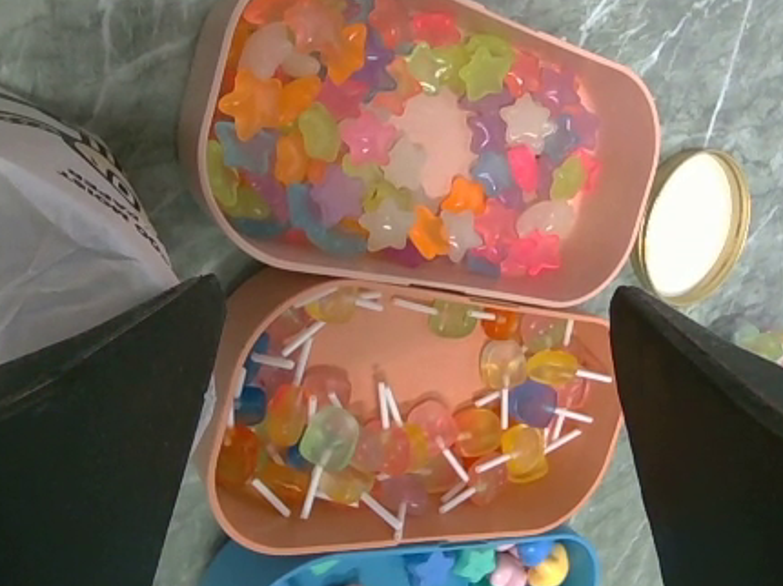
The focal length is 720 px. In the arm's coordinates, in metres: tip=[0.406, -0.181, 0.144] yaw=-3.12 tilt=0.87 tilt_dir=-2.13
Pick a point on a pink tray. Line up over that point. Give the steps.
Pink tray: pixel (598, 246)
Where the gripper would land: (250, 215)
Offset right in the image ≈ 0.154 m
Offset up in the image ≈ -0.027 m
Image right, in the arm's axes = (cos(yaw), sin(yaw)) = (cos(-3.12), sin(-3.12)) = (-1.000, -0.022)
Image up, in the arm's axes = (-sin(yaw), cos(yaw)) = (0.022, -1.000)
Move = offset right · image right + offset up · image up = 0.154 · (-1.000, -0.022) + (-0.027) · (0.022, -1.000) = (-0.155, 0.024) m
Target = tip + move = (0.406, -0.181) + (-0.155, 0.024) = (0.251, -0.157) m
Length of the move = √((-0.155)² + 0.024²) = 0.157 m
Lined up before the move (within 0.02 m)? 0.157 ≥ 0.02, so no
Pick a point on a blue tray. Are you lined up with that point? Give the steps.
Blue tray: pixel (237, 577)
Where the gripper would land: (250, 215)
Offset right in the image ≈ -0.009 m
Offset up in the image ≈ -0.135 m
Image right, in the arm's axes = (cos(yaw), sin(yaw)) = (cos(-3.12), sin(-3.12)) = (-1.000, -0.022)
Image up, in the arm's axes = (-sin(yaw), cos(yaw)) = (0.022, -1.000)
Move = offset right · image right + offset up · image up = -0.009 · (-1.000, -0.022) + (-0.135) · (0.022, -1.000) = (0.006, 0.135) m
Target = tip + move = (0.406, -0.181) + (0.006, 0.135) = (0.412, -0.046) m
Length of the move = √(0.006² + 0.135²) = 0.135 m
Lined up (within 0.02 m)? 0.135 ≥ 0.02, so no
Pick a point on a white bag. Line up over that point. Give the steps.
White bag: pixel (8, 237)
Where the gripper would land: (250, 215)
Offset right in the image ≈ -0.071 m
Offset up in the image ≈ 0.018 m (as if seen from straight overhead; perspective puts the point's pixel below the landing spot)
Image right, in the arm's axes = (cos(yaw), sin(yaw)) = (cos(-3.12), sin(-3.12)) = (-1.000, -0.022)
Image up, in the arm's axes = (-sin(yaw), cos(yaw)) = (0.022, -1.000)
Move = offset right · image right + offset up · image up = -0.071 · (-1.000, -0.022) + 0.018 · (0.022, -1.000) = (0.071, -0.016) m
Target = tip + move = (0.406, -0.181) + (0.071, -0.016) = (0.477, -0.197) m
Length of the move = √(0.071² + (-0.016)²) = 0.073 m
Lined up before the move (within 0.02 m)? 0.073 ≥ 0.02, so no
